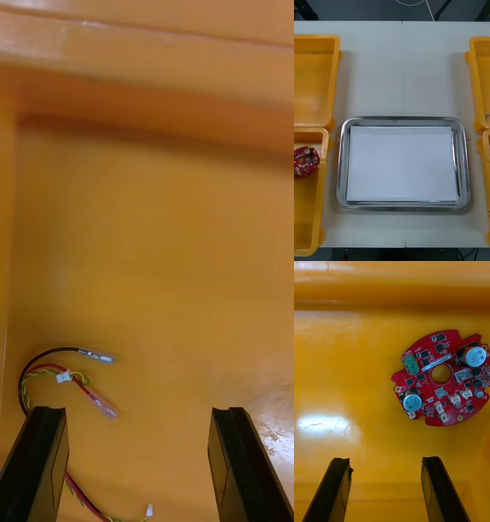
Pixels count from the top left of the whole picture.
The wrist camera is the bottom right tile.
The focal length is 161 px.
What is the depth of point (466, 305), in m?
0.120
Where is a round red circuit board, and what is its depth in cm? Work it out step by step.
Position in the image: (440, 379)
Opposite edges: (440, 331), (440, 425)
Span in pixels = 425 − 331 = 94 px
True span ≈ 8.9 cm
Depth = focal length × true span ÷ span in pixels = 161 × 8.9 ÷ 94 = 15.2 cm
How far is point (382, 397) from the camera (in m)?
0.164
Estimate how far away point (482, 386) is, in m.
0.142
